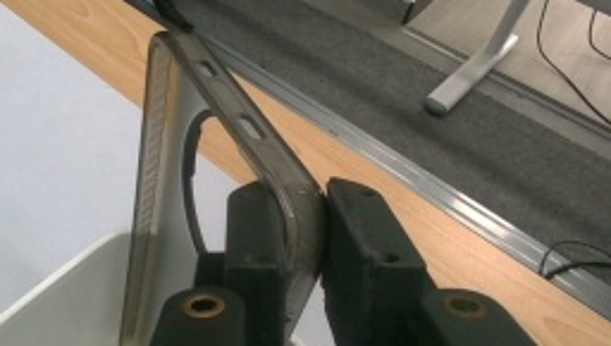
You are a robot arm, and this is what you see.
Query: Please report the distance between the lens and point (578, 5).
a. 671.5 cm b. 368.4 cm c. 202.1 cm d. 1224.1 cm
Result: c.
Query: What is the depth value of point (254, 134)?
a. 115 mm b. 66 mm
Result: a.
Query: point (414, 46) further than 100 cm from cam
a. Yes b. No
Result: a.
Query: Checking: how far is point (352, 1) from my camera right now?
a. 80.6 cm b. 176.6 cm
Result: b.
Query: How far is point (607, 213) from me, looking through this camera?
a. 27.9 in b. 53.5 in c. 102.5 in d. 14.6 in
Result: b.
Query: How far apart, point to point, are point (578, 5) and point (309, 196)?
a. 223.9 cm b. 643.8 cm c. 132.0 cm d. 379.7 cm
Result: a.
